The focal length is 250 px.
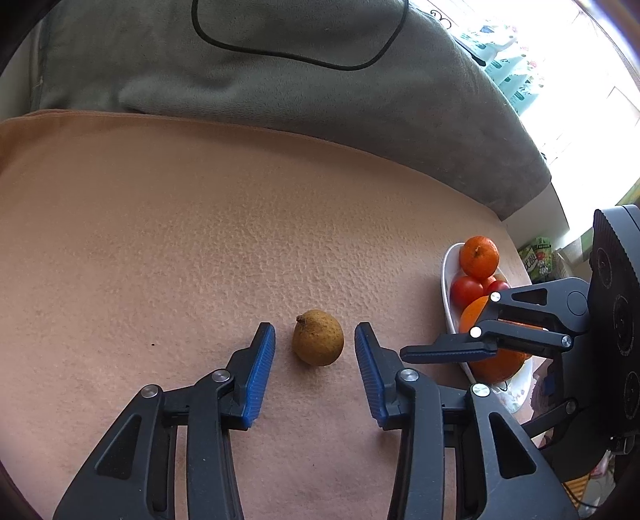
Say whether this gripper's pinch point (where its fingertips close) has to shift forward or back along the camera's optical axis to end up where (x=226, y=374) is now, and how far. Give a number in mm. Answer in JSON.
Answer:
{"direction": "back", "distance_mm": 54}

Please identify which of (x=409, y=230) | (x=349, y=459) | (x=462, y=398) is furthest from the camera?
(x=409, y=230)

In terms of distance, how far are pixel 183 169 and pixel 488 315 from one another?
9.11 inches

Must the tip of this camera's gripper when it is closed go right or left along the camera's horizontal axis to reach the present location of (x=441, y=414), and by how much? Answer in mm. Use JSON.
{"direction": "right", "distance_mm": 38}

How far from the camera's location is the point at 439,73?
0.519 feet

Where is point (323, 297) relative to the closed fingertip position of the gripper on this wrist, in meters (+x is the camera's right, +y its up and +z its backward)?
(0.005, 0.014, -0.022)

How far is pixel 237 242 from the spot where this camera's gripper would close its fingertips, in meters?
0.070

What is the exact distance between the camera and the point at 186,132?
17.0cm

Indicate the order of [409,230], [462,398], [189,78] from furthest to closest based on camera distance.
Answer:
1. [409,230]
2. [189,78]
3. [462,398]

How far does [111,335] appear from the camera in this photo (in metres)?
0.086

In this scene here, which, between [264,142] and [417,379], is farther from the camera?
[264,142]

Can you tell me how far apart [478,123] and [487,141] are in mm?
47

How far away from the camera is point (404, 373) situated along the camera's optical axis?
7.7cm

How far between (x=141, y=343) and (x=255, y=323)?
0.063m

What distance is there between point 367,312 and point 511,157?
0.366 meters

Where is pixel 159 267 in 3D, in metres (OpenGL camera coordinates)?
(-0.086, -0.002, -0.116)

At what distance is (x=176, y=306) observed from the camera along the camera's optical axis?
111 millimetres

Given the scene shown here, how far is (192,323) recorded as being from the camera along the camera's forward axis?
0.111m

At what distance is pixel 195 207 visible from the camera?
0.145 metres

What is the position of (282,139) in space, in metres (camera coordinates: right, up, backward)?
(-0.032, 0.120, -0.211)

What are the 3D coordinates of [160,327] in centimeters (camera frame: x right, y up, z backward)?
(-7.8, -3.2, -10.2)

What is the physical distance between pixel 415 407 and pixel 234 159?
0.200 m

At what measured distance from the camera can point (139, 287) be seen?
10.6cm

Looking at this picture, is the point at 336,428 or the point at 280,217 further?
the point at 280,217

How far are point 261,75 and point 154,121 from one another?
4.05 inches

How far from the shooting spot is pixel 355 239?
19.1 centimetres

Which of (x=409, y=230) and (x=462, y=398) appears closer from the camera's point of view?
(x=462, y=398)
